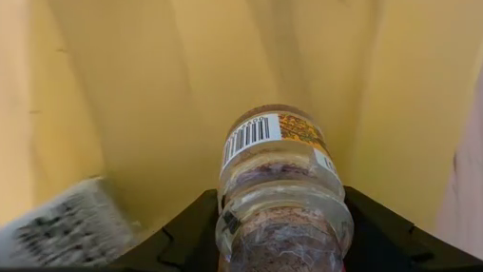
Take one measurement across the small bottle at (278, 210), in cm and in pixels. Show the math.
Real size ≈ 3.4 cm
Edge pixels: (219, 210), (348, 210)
Apparent size = 348 − 219 = 129 px
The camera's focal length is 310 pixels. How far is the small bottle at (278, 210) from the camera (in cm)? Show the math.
Depth = focal length × real size / apparent size = 310 × 3.4 / 129 = 8.2 cm
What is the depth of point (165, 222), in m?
0.172
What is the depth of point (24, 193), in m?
0.173
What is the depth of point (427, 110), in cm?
14.9
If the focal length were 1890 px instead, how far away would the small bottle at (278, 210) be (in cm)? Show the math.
Depth = focal length × real size / apparent size = 1890 × 3.4 / 129 = 49.8 cm
